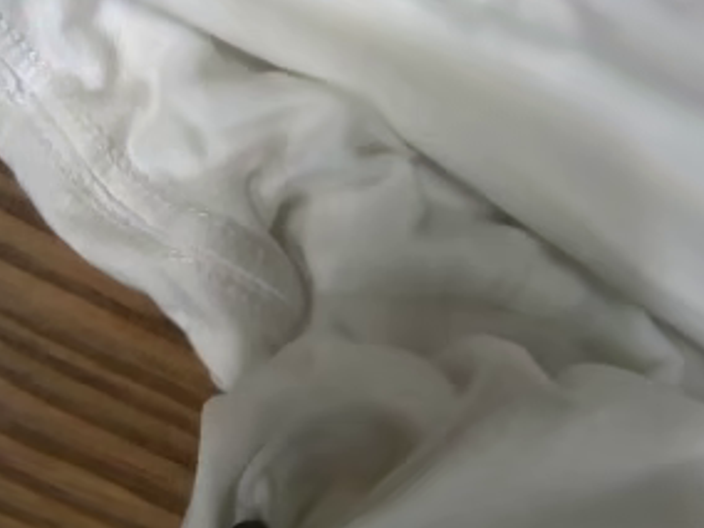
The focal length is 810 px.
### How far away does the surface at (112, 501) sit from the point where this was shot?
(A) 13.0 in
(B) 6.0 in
(B) 6.0 in

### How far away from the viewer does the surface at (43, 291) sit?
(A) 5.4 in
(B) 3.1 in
(A) 5.4 in

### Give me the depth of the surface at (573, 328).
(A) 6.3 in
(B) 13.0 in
(A) 6.3 in

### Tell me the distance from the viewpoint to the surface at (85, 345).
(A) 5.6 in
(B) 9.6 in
(A) 5.6 in

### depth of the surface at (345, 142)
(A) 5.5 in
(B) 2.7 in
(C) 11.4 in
(A) 5.5 in

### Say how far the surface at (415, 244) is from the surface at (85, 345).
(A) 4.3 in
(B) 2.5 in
(B) 2.5 in

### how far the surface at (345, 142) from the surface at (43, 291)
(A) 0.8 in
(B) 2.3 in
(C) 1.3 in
(B) 2.3 in

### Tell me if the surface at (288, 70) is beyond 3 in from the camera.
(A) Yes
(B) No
(A) Yes

